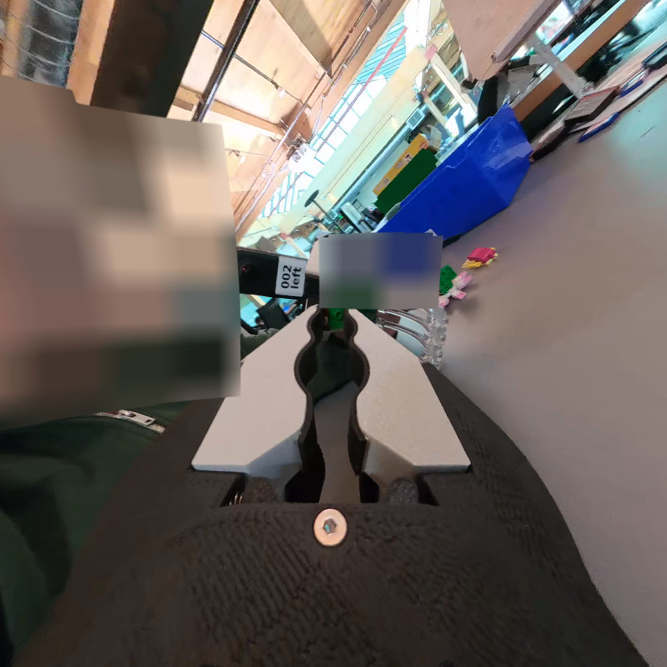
Query: distance from camera to the blue bin at (469,191)? (Unit: cm) Round it.
Result: about 41 cm
Query: The spot at (594,81) is how far from the camera? (Unit: cm) Round it.
Result: about 57 cm
Query: Q: distance between the blue bin at (469,191) and the spot at (198,434)? (Unit: cm) Round it.
Result: about 47 cm
Query: Depth estimate for the spot at (504,128), please. (Unit: cm) Round it.
Result: about 44 cm
Query: The spot at (257,252) or the spot at (198,434): which one is nearer the camera?
Result: the spot at (198,434)
Query: Next: the spot at (474,205) or the spot at (278,63), which is closer to the camera?
Result: the spot at (474,205)
